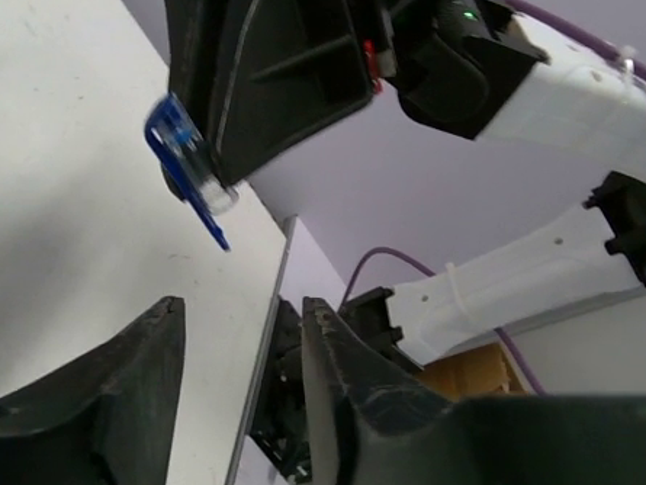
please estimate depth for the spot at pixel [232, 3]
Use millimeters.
Roughly 165 millimeters from the viewpoint.
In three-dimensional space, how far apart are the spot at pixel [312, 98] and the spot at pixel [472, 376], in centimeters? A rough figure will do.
They're about 80 centimeters apart.
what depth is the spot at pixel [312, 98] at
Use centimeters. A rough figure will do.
The camera is 20 centimeters from the spot at pixel [312, 98].
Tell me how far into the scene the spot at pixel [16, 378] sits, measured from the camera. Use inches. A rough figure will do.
It's about 13 inches away.
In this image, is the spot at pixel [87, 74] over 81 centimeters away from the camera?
no
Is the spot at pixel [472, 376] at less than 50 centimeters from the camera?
no
